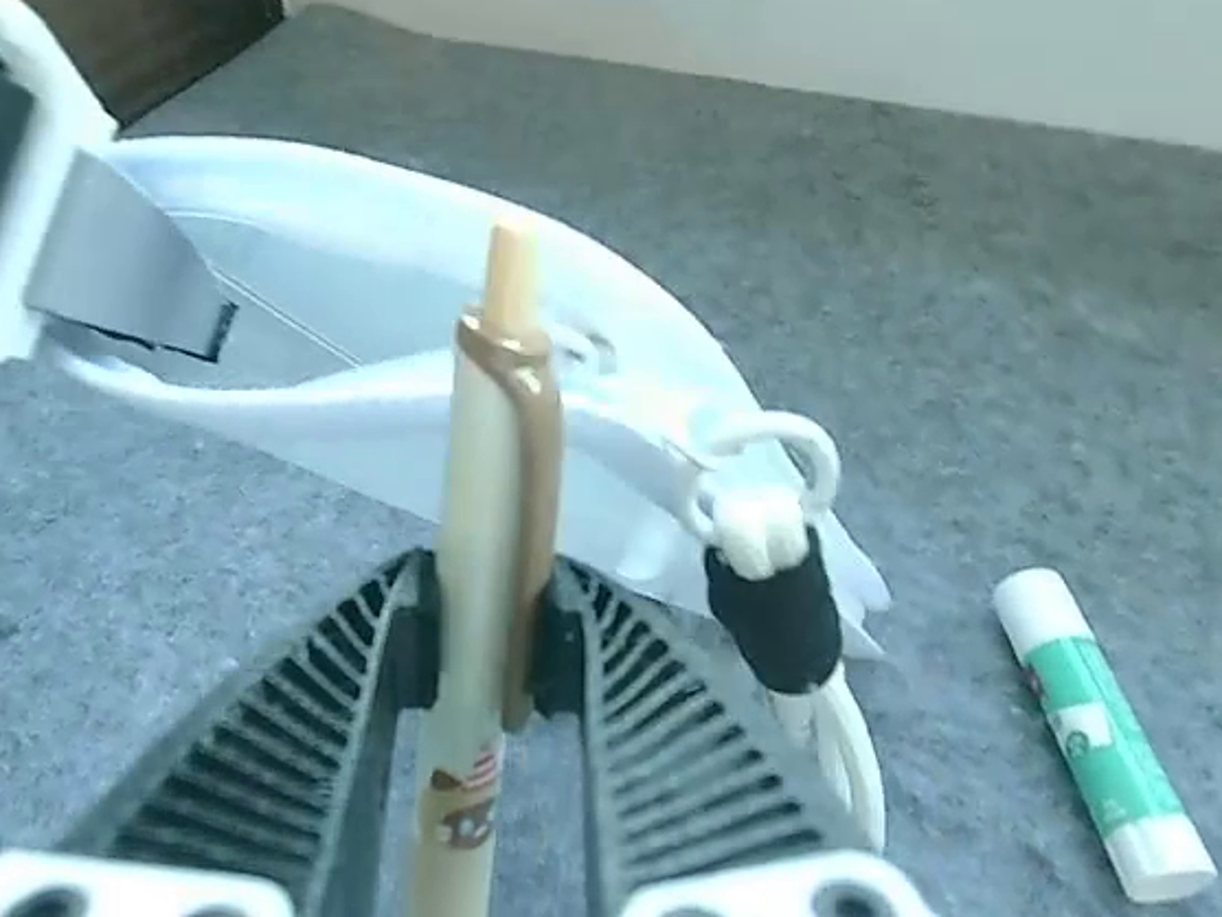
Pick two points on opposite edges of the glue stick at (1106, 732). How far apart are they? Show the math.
Actual size ≈ 2.0 cm
Edge pixels: (1063, 754), (1135, 718)
Size in pixels = √((1135 − 1063)² + (754 − 718)²) = 80 px
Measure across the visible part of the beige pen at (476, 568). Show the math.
Actual size ≈ 1.4 cm
Edge pixels: (438, 565), (547, 575)
Size in pixels = √((547 − 438)² + (575 − 565)²) = 109 px
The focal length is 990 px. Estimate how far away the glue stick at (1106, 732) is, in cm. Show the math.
Distance = focal length × actual size / size in pixels = 990 × 2.0 / 80 = 24.8 cm
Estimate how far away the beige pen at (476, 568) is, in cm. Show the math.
Distance = focal length × actual size / size in pixels = 990 × 1.4 / 109 = 12.7 cm
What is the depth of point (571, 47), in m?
0.612
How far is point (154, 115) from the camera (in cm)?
69.3
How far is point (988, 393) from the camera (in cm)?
35.6
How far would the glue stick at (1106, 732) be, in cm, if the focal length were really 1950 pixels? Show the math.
Distance = focal length × actual size / size in pixels = 1950 × 2.0 / 80 = 48.8 cm
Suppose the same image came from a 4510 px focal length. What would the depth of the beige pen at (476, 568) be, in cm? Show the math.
Distance = focal length × actual size / size in pixels = 4510 × 1.4 / 109 = 57.9 cm
